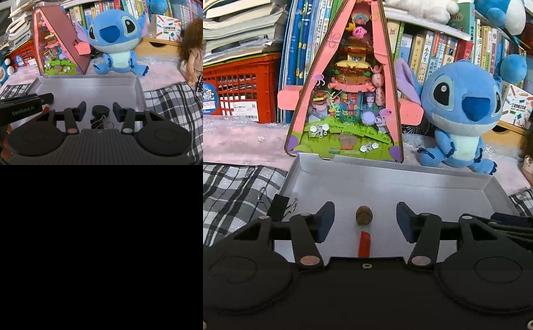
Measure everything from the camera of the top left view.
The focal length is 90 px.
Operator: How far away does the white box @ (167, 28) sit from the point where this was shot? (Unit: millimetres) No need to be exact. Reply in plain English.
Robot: Somewhere near 243 millimeters.
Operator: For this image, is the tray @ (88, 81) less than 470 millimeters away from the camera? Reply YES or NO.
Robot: YES
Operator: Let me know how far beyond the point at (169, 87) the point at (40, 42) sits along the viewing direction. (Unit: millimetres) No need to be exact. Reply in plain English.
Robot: The point at (40, 42) is 36 millimeters farther back.
